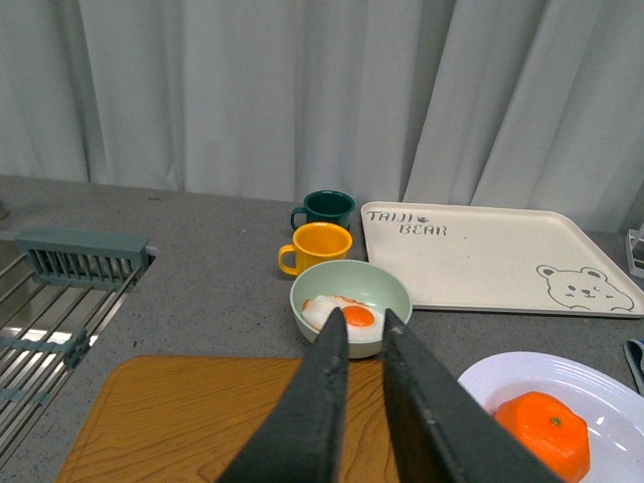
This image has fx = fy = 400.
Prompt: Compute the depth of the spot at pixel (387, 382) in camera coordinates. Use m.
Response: In this image, the depth of the spot at pixel (387, 382) is roughly 0.089 metres.

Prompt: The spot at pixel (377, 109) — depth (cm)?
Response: The distance between the lens and the spot at pixel (377, 109) is 63.2 centimetres.

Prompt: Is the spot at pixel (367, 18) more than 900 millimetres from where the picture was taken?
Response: no

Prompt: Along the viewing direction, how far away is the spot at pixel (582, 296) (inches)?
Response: Seen from the camera, the spot at pixel (582, 296) lies at a depth of 22.0 inches.

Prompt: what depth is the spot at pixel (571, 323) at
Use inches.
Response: The distance from the camera to the spot at pixel (571, 323) is 20.3 inches.

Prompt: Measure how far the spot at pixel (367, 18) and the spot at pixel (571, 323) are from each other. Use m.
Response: The segment joining the spot at pixel (367, 18) and the spot at pixel (571, 323) has a length of 0.496 metres.

